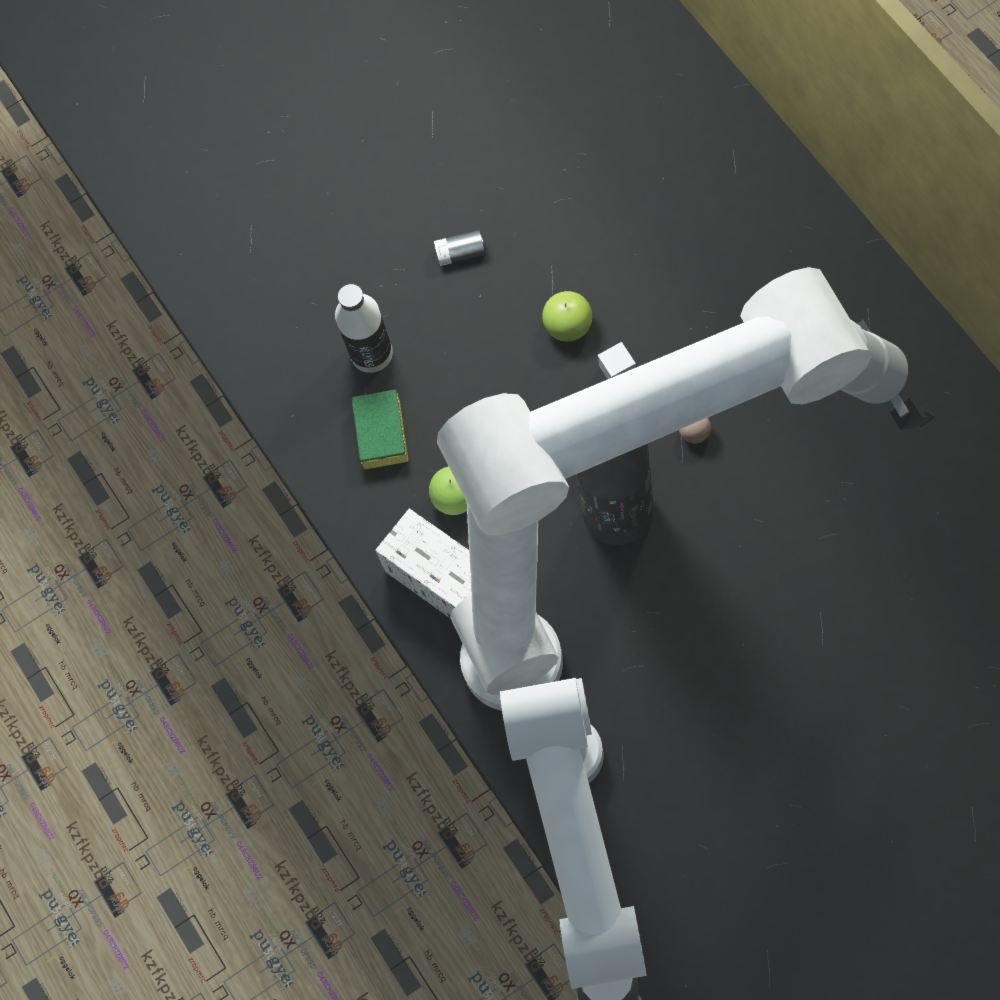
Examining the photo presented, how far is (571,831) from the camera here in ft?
6.018

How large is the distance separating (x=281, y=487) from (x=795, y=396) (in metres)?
1.641

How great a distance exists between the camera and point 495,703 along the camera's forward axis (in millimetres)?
2454

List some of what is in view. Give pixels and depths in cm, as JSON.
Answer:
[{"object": "ball", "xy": [696, 431], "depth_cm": 254.8}, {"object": "sponge", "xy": [379, 429], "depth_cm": 259.7}]

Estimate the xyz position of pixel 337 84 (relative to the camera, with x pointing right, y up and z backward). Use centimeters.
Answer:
(-22.2, 56.7, -282.4)

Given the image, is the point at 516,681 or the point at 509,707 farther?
the point at 516,681

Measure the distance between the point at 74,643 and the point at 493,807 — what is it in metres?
0.766

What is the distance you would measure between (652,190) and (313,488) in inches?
23.43

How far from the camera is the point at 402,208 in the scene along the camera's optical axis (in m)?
2.744

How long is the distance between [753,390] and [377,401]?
72.1 cm

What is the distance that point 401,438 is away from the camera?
2.590 m

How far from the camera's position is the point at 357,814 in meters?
3.318

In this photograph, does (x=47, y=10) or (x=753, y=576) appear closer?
(x=753, y=576)

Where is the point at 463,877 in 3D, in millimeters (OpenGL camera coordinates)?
(-58, -595, -3264)

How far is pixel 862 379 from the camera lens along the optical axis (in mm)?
2118

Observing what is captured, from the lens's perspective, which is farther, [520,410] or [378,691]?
[378,691]

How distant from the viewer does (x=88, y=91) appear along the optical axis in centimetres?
286.1

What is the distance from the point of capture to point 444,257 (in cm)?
268.2
